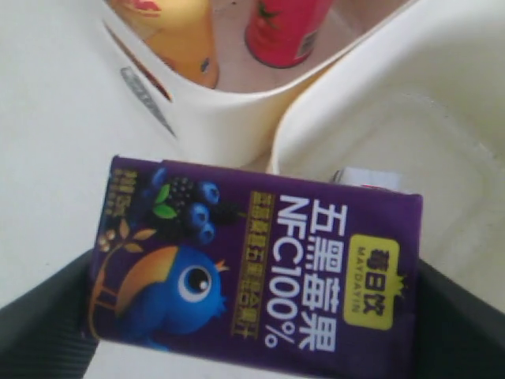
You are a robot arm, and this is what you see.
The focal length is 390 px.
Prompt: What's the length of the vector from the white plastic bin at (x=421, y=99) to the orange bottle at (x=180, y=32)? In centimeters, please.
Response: About 23.9 centimetres.

